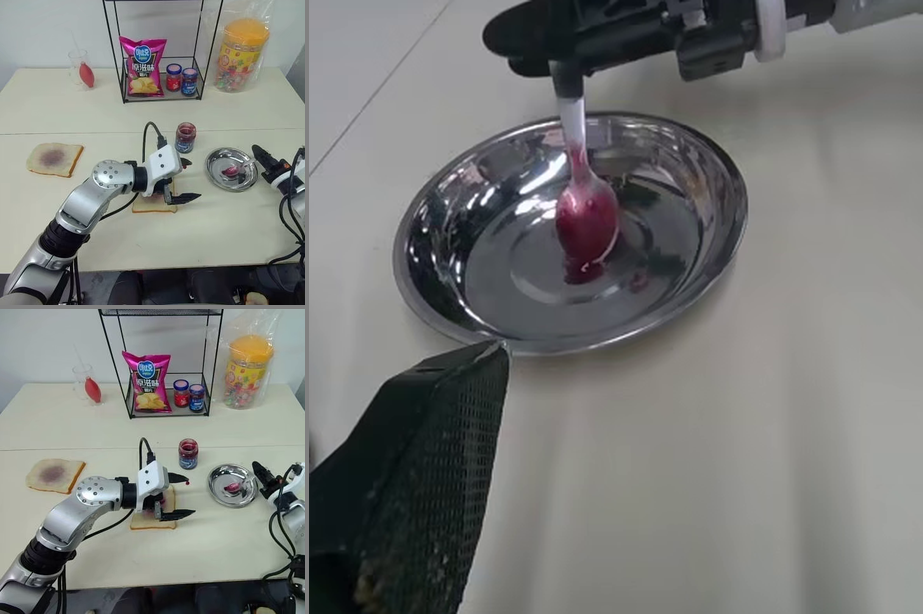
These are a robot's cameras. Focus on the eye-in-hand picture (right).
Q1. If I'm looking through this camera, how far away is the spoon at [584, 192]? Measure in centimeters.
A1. Depth: 25 cm.

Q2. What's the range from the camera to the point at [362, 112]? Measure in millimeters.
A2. Estimated at 386 mm.

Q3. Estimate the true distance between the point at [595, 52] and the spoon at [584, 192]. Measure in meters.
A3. Somewhere around 0.05 m.

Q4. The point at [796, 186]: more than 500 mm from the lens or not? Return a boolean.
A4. False

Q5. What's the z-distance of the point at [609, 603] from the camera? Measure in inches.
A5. 7 in from the camera.

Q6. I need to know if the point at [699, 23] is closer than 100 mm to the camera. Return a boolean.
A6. False

